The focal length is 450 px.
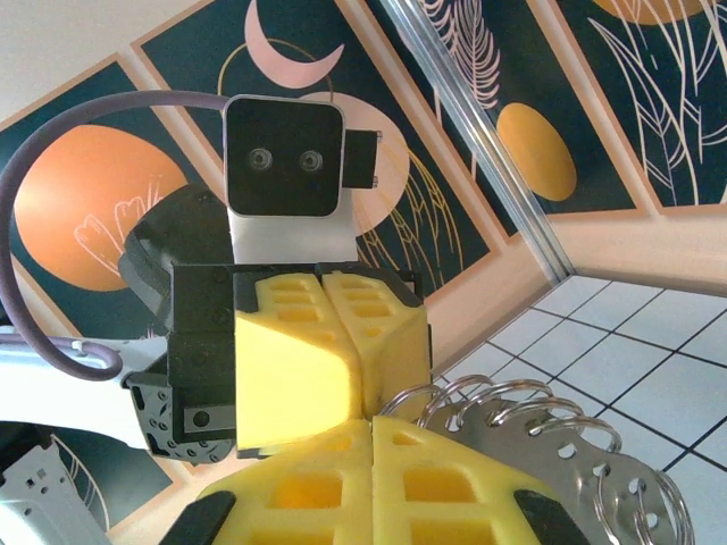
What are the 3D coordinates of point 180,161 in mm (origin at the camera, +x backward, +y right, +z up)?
(-724, -297, 187)

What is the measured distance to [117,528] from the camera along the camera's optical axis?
76.0cm

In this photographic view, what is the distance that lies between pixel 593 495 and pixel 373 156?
135mm

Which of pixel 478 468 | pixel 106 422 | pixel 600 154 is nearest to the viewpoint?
pixel 478 468

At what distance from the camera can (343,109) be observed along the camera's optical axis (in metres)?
0.764

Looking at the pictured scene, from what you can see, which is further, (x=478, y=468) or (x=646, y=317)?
(x=646, y=317)

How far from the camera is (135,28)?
2.262ft

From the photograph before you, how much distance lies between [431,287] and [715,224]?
1.406ft

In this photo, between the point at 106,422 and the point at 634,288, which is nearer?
the point at 106,422

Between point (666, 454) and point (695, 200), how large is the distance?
0.956ft

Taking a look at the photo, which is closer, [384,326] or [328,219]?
[384,326]

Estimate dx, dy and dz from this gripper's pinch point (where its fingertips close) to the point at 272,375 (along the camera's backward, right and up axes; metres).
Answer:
(-0.012, -0.023, 0.012)

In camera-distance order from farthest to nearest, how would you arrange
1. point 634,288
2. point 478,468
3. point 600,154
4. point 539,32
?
point 634,288 > point 600,154 > point 539,32 > point 478,468

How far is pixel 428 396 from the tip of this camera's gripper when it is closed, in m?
0.026

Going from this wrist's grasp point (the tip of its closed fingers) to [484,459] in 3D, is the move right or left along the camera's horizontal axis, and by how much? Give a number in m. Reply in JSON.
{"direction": "right", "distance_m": 0.017}

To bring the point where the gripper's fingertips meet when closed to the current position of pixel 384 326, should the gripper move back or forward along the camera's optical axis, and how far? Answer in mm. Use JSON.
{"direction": "forward", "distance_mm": 18}

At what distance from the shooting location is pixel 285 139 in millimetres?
159

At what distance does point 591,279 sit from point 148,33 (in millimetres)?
815

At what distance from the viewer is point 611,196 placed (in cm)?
62.9

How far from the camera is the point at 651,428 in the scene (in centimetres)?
43.2

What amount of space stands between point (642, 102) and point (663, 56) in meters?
0.059

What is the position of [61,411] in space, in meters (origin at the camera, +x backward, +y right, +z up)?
(-0.300, -0.203, -0.091)

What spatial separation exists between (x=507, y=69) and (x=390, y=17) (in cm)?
24.0

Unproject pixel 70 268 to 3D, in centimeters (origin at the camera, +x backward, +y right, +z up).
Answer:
(-71.1, -46.7, 1.4)

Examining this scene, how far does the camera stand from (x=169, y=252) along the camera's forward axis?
22.6 cm

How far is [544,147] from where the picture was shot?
0.689m

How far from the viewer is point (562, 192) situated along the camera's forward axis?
2.366ft
